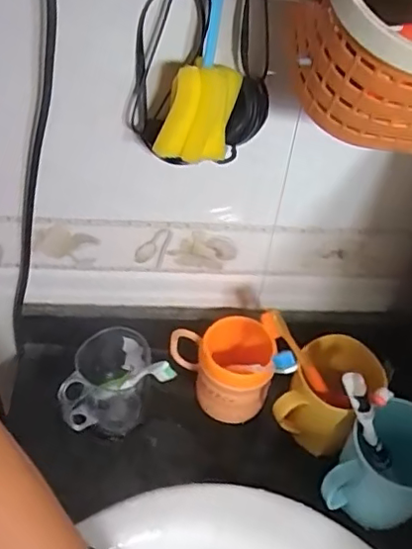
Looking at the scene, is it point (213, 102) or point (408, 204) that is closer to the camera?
point (213, 102)

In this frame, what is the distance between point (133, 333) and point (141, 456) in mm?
124

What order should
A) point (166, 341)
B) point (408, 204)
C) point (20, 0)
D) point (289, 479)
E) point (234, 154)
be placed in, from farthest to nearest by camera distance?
point (166, 341), point (289, 479), point (408, 204), point (234, 154), point (20, 0)

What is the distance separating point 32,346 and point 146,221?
0.23m

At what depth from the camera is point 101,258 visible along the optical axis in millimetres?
588

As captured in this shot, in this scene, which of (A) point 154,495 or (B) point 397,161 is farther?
(A) point 154,495

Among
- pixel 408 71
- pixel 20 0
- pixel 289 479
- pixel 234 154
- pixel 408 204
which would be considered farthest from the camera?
pixel 289 479

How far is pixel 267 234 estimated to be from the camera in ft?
1.88

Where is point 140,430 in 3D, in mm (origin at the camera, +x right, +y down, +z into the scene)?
(-67, 159, 613)

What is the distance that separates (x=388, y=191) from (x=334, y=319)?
20.1 cm

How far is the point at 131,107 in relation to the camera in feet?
1.49

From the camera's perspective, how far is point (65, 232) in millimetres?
560

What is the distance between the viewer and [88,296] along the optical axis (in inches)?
24.74

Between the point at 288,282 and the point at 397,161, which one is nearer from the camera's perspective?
the point at 397,161

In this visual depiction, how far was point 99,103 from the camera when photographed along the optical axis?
0.46 meters

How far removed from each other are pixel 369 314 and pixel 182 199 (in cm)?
28.0

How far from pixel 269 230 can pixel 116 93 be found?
206 millimetres

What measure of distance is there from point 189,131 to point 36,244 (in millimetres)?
232

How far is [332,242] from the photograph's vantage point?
1.909 ft

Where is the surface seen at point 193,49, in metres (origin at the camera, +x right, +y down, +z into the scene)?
(-0.010, -0.172, 0.429)

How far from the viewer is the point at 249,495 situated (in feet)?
1.87

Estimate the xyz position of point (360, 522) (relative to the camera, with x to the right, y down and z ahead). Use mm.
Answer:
(144, 229, 561)

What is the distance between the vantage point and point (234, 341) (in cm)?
61.7
